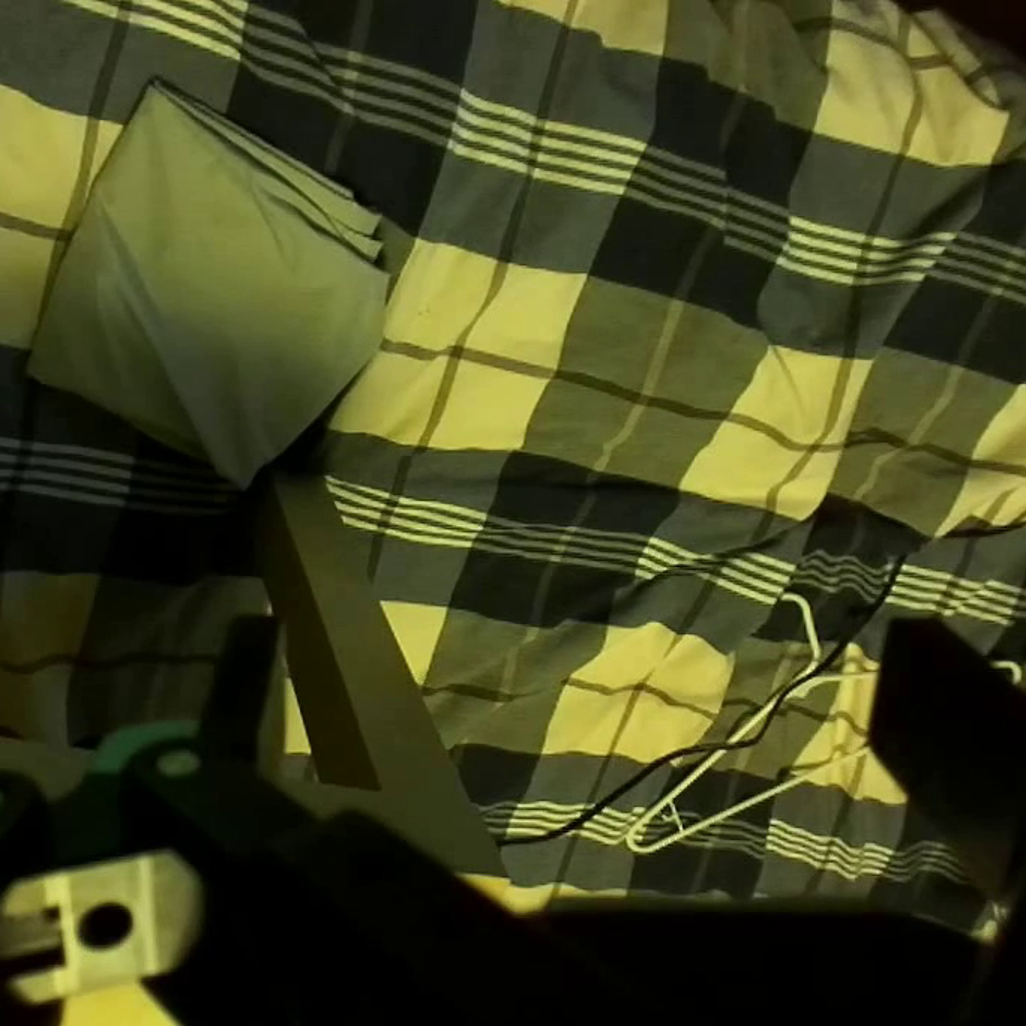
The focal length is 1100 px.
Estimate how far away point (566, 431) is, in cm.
84.5
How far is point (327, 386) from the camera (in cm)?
76.2
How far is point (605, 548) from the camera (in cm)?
92.3
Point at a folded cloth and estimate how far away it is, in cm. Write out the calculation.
Pixel: (225, 300)
Edge pixels: (81, 221), (358, 373)
Apparent size = sqrt((358 - 81)**2 + (373 - 221)**2) = 316 px
Actual size ~ 20.4 cm
Distance from the camera = focal length * actual size / apparent size = 1100 * 20.4 / 316 = 71.0 cm
